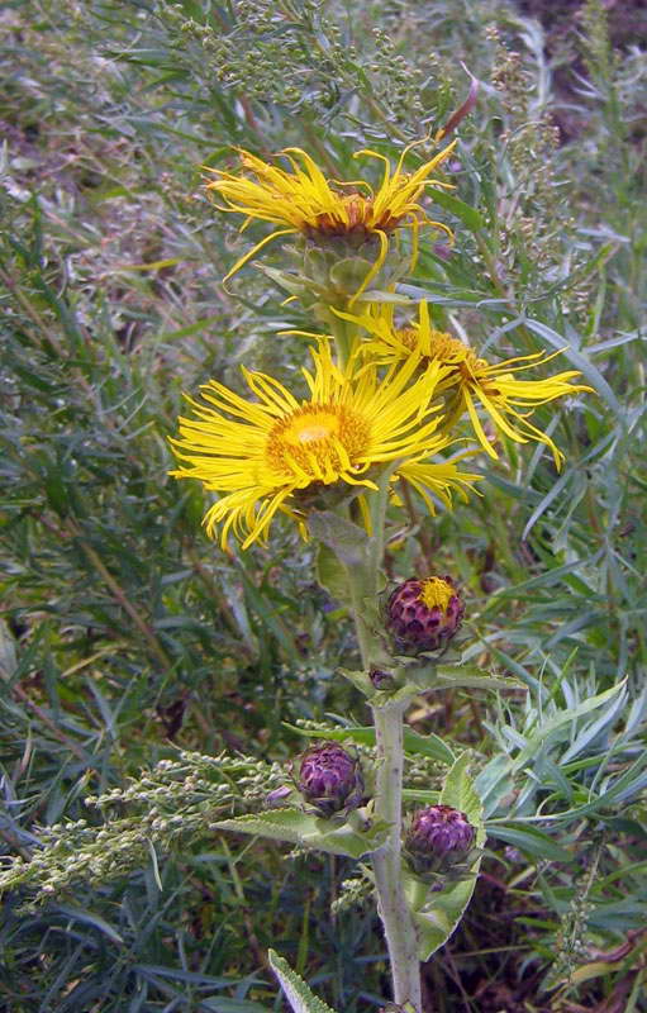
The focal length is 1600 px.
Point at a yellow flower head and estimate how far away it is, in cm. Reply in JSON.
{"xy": [313, 442], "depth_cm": 42.0}
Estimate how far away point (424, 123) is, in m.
0.531
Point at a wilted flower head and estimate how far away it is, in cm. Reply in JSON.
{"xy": [470, 375], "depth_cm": 44.7}
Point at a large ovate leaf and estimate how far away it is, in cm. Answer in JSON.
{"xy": [451, 895], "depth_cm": 45.0}
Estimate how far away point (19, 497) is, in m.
0.569
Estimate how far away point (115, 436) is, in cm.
57.7
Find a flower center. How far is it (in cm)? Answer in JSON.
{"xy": [317, 443], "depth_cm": 42.0}
